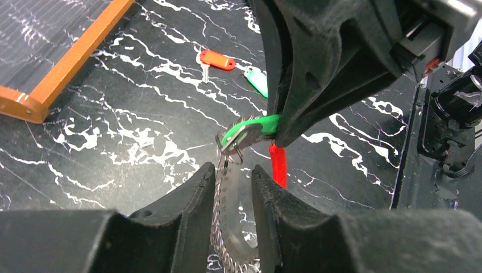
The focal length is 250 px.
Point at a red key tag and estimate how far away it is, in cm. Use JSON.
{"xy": [215, 59], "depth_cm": 33.1}
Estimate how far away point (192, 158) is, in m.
0.263
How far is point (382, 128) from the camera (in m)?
0.326
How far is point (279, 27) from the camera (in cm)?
9.2
